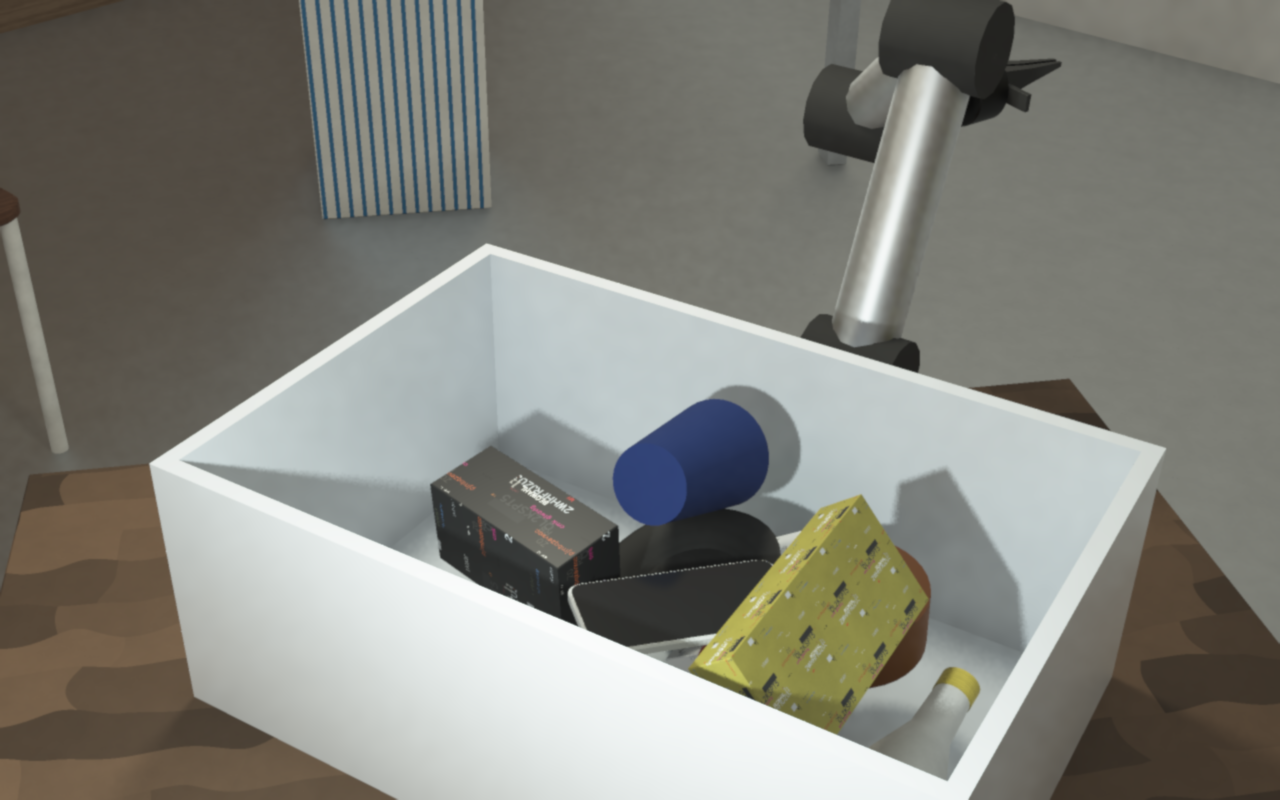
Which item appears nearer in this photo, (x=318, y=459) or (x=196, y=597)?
(x=196, y=597)

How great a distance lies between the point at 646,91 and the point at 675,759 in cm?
326.8

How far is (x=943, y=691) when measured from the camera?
1106 millimetres

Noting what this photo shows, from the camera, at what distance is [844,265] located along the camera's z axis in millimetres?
3233

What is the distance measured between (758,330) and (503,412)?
0.988 ft

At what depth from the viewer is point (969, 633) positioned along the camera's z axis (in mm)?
1270

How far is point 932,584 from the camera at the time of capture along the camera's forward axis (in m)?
1.268

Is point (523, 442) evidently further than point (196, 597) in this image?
Yes

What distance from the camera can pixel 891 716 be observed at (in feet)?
3.900

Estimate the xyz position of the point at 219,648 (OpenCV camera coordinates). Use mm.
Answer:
(-311, 184, 1148)

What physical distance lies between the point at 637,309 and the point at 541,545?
0.923 feet

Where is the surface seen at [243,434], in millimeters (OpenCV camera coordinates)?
(-291, 25, 1139)

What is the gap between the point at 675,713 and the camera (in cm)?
91.2

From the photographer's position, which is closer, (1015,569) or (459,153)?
(1015,569)

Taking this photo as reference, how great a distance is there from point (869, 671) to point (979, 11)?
58.1 cm

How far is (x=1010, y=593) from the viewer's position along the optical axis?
1.231 meters

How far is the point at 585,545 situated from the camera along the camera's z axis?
1.089 meters
